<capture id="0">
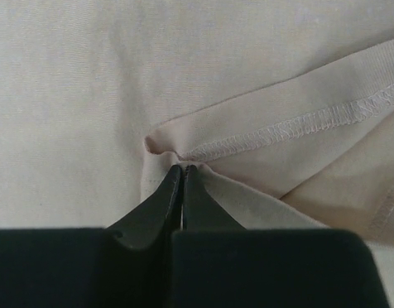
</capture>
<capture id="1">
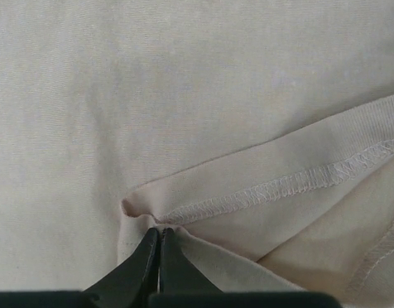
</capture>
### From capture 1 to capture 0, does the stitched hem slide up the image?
yes

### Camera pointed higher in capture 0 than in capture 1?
no

